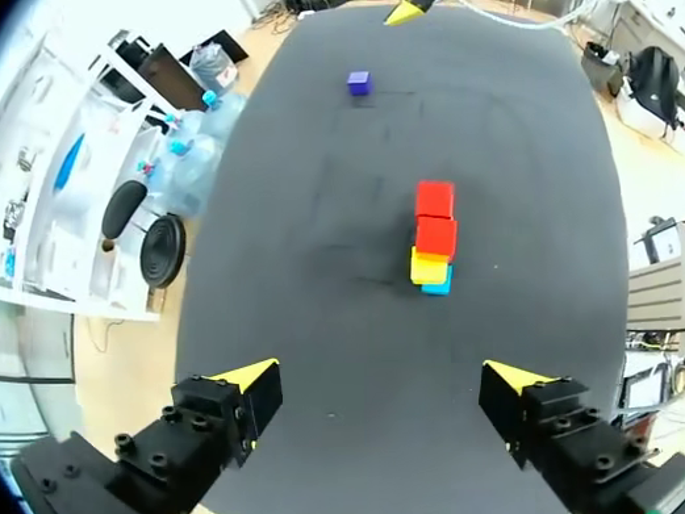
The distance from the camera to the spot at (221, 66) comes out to 143.3 centimeters.
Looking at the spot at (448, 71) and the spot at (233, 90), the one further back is the spot at (233, 90).
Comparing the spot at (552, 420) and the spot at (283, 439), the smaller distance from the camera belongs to the spot at (552, 420).
